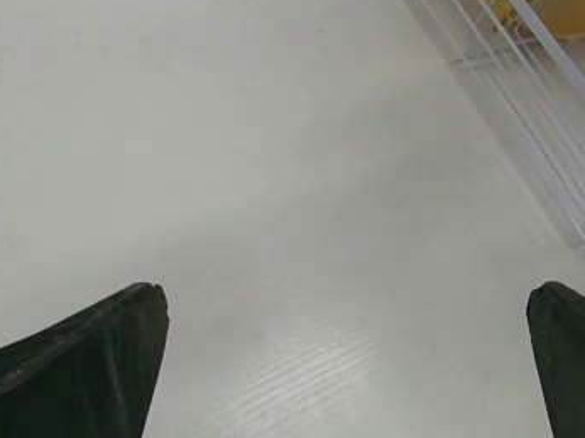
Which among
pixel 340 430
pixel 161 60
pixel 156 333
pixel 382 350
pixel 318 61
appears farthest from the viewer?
pixel 318 61

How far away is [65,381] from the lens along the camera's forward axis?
104 mm

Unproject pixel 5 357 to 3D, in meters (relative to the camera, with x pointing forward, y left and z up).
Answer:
(0.102, 0.042, -0.020)

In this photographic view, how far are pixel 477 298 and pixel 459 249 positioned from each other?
0.04 meters

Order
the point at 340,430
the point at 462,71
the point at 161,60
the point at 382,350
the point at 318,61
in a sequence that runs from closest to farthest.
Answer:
the point at 340,430 → the point at 382,350 → the point at 161,60 → the point at 318,61 → the point at 462,71

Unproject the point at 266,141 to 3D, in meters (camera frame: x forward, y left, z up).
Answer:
(0.475, 0.018, 0.055)

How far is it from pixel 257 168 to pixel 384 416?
0.609 feet

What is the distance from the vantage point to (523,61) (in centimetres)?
57.2

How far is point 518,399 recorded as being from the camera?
0.42m

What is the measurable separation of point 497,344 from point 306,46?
27.3 cm

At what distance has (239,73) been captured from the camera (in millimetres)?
499

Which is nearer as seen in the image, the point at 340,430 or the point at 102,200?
the point at 340,430

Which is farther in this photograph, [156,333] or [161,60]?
[161,60]

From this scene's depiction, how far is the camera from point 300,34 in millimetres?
535

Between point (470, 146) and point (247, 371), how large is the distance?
26.1cm

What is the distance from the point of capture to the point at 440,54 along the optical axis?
568 millimetres

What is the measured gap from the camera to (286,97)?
500mm

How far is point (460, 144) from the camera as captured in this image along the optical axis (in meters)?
0.52

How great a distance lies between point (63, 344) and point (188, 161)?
351mm

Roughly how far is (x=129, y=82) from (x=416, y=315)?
0.830 ft

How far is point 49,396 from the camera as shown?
3.92 inches

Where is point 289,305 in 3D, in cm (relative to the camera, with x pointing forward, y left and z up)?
(41.8, 0.1, -5.4)

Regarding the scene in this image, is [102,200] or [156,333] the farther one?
[102,200]
